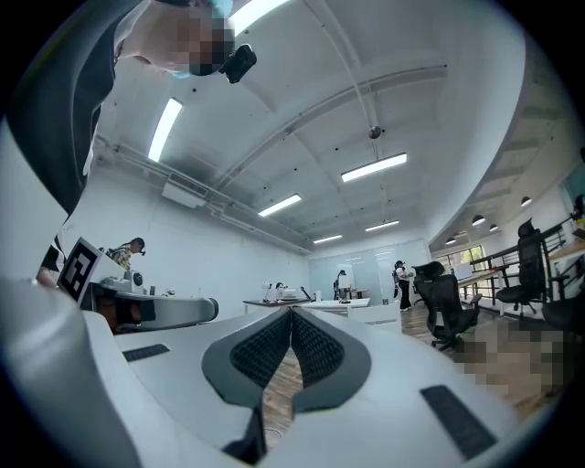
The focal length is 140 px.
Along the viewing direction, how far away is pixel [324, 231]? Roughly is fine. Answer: Approximately 659 cm.
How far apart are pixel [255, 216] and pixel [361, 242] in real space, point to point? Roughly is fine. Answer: Approximately 464 cm.
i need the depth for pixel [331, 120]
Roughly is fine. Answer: Approximately 204 cm.
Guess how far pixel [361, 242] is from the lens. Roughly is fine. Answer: Approximately 579 cm.
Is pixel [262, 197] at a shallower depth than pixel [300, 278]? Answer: Yes.
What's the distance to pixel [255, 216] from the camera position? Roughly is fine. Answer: Approximately 471 cm.
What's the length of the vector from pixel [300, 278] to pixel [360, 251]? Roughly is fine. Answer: Approximately 299 cm.
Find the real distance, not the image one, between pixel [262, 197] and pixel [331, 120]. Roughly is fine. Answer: Approximately 287 cm.
